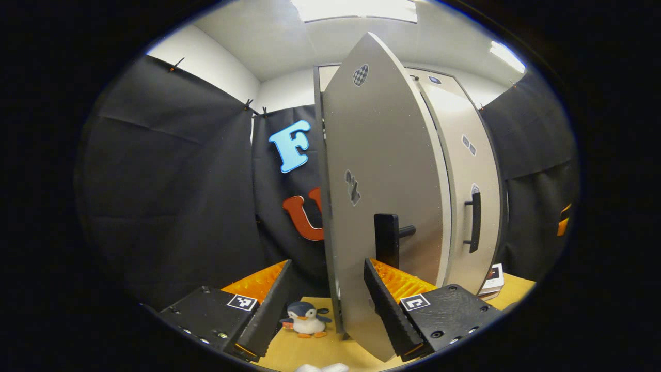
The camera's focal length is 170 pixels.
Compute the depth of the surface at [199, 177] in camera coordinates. Its depth is about 56.4 cm.
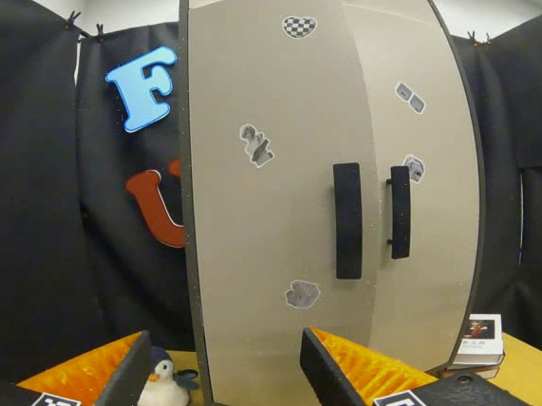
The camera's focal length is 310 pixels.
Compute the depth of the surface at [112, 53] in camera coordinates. Its depth is about 96.5 cm.
